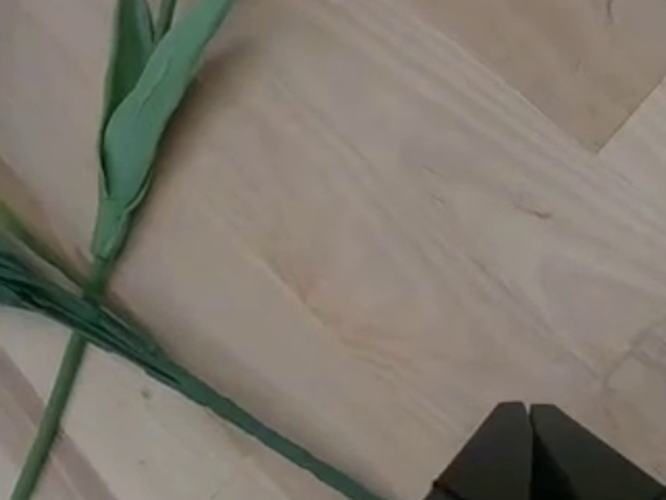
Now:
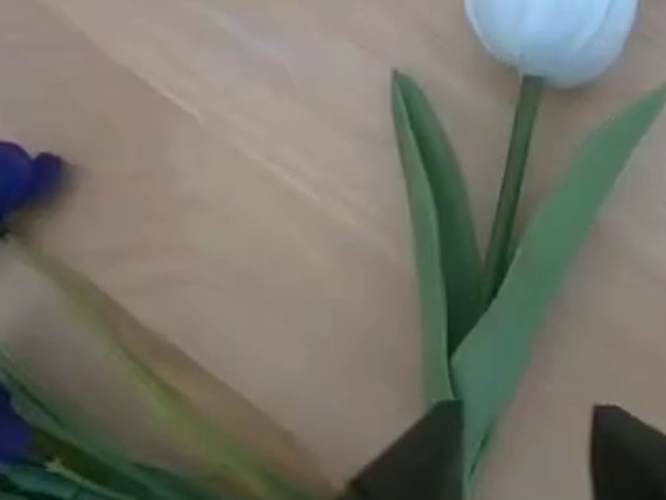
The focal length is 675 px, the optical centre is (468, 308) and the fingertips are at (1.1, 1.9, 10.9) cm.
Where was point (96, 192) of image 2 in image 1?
out of view
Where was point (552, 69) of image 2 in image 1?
out of view
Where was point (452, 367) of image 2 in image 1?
[104, 138]
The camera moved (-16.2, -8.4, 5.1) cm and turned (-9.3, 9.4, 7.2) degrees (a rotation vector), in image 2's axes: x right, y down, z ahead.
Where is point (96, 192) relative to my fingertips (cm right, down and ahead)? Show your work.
In image 1: out of view, so can't triangulate
Depth by eye: about 16.1 cm
Right of the camera = (x - centre x) * depth / focal length = (96 - 468) * 16.1 / 675 = -8.9 cm
Down from the camera = (y - centre y) * depth / focal length = (192 - 308) * 16.1 / 675 = -2.8 cm
From the fingertips = (right, down, depth) - fingertips = (-8.9, -2.8, 16.1) - (1.1, 1.9, 10.9) = (-10.0, -4.7, 5.2) cm
Between the fingers? no
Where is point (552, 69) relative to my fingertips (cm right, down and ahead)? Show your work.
In image 1: out of view, so can't triangulate
Depth by eye: about 13.5 cm
Right of the camera = (x - centre x) * depth / focal length = (552 - 468) * 13.5 / 675 = 1.7 cm
Down from the camera = (y - centre y) * depth / focal length = (69 - 308) * 13.5 / 675 = -4.8 cm
From the fingertips = (right, down, depth) - fingertips = (1.7, -4.8, 13.5) - (1.1, 1.9, 10.9) = (0.6, -6.7, 2.6) cm
Between the fingers? no
